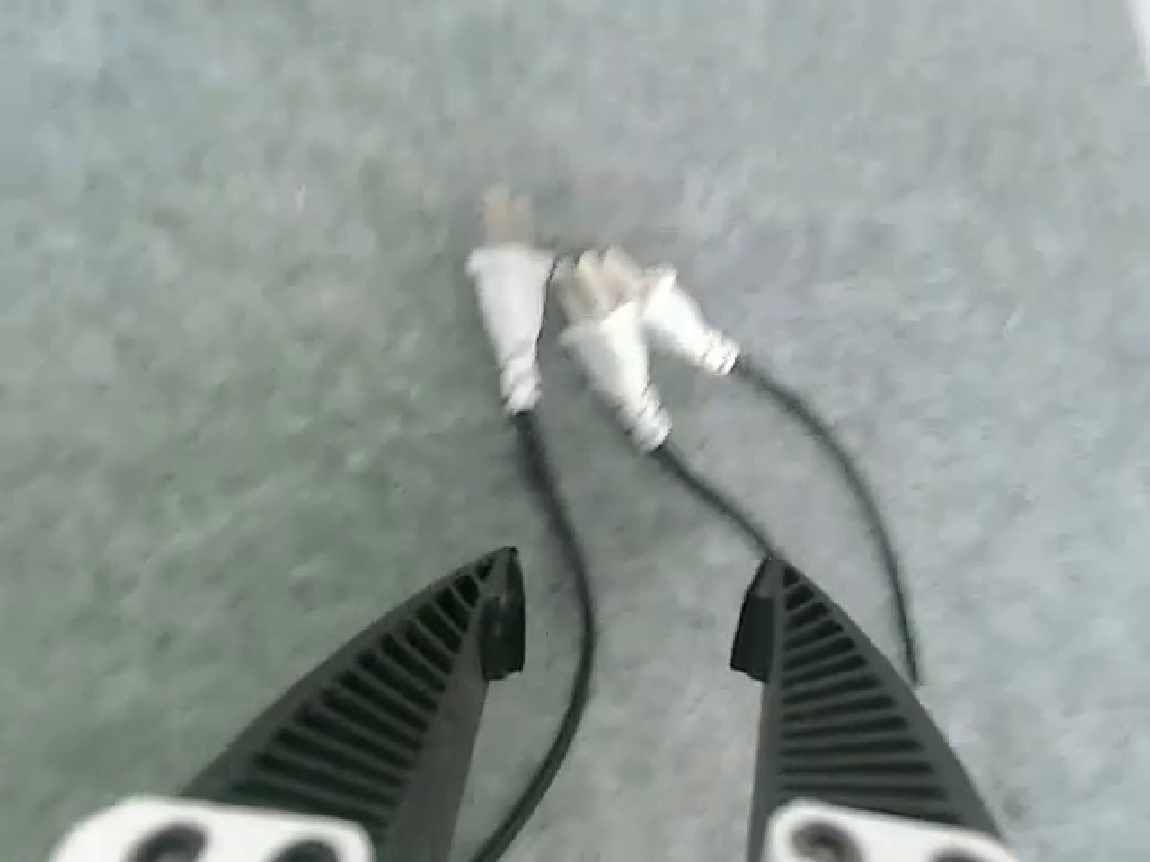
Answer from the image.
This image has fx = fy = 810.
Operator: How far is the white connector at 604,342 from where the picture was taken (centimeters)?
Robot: 21.4 centimeters
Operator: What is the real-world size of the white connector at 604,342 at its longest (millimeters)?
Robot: 51 millimeters
